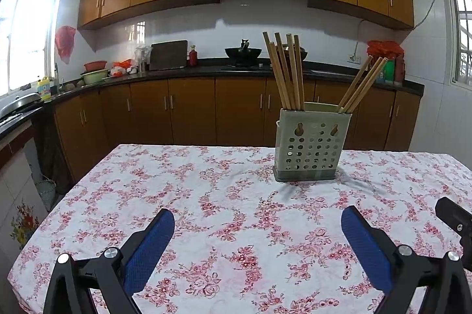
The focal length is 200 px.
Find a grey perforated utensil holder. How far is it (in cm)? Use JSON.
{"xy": [310, 140], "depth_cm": 35.8}
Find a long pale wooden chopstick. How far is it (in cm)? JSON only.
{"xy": [350, 92], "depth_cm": 32.4}
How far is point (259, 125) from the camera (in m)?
1.572
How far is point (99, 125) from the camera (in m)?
1.436
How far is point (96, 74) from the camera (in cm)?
151.8
